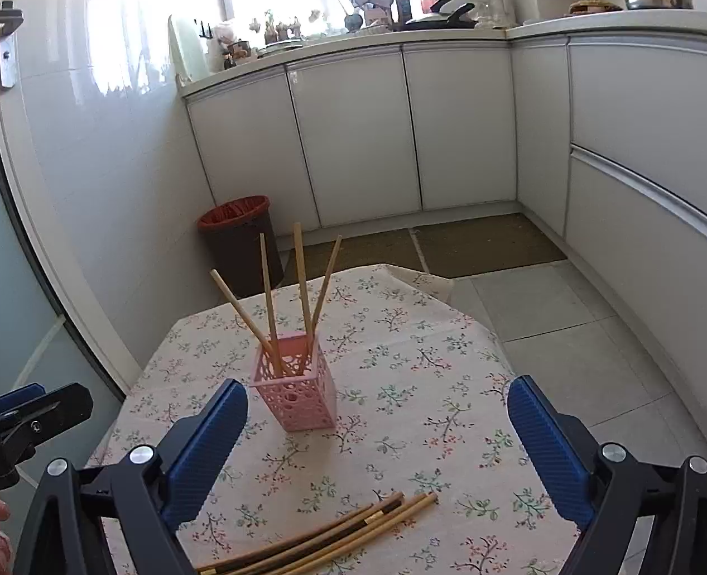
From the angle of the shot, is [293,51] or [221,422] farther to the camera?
[293,51]

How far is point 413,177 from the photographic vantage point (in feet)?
4.067

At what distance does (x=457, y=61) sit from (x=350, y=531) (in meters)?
1.304

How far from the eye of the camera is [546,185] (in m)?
0.998

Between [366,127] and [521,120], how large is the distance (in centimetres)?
57.4

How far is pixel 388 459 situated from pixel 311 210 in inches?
43.42

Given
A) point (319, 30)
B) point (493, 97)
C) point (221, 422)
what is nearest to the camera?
point (221, 422)

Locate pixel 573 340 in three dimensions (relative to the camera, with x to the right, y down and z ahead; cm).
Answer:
(55.1, 13.4, 73.2)

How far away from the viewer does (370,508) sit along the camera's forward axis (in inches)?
11.70

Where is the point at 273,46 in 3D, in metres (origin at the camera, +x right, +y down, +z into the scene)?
(-0.408, -1.149, 1.323)

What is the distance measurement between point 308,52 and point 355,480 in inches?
47.12

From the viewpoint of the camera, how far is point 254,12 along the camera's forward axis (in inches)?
51.53

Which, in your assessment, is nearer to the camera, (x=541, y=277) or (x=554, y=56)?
(x=554, y=56)

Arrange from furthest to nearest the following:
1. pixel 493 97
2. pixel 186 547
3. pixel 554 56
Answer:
1. pixel 493 97
2. pixel 554 56
3. pixel 186 547

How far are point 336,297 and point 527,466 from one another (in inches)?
16.47

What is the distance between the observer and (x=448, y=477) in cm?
31.4

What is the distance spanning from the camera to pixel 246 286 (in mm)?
1176

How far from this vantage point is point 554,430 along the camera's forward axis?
0.249 ft

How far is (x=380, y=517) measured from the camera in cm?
28.8

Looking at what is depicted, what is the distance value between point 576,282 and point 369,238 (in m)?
0.804

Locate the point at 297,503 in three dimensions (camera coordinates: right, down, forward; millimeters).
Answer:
(-65, 237, 321)

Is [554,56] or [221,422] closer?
[221,422]

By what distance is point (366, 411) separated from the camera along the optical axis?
412 millimetres
